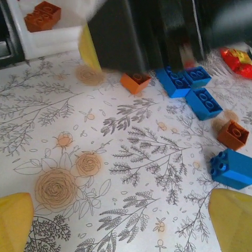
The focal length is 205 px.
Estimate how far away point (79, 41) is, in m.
0.16
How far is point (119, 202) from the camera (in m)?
0.21
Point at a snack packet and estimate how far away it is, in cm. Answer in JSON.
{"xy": [238, 60], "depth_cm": 42.3}
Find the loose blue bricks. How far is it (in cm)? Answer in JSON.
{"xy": [202, 101], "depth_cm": 31.0}
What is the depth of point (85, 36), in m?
0.14
